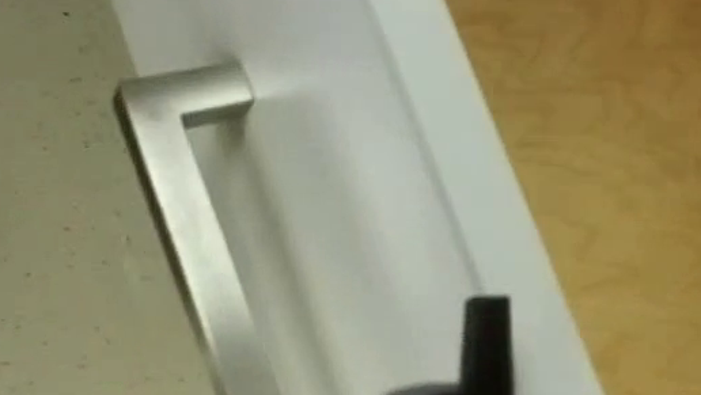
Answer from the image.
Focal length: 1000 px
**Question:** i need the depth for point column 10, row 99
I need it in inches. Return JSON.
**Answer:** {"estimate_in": 42.6}

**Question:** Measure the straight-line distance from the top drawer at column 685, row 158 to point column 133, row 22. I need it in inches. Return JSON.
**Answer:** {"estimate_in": 8.7}

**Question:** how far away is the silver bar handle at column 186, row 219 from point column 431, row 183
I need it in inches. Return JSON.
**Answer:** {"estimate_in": 3.0}

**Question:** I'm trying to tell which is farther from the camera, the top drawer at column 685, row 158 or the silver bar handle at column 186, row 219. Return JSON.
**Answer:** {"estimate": "top drawer"}

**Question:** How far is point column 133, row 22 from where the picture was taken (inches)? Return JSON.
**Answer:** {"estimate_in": 14.7}

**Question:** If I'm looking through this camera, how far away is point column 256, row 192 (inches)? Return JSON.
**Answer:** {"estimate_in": 11.7}

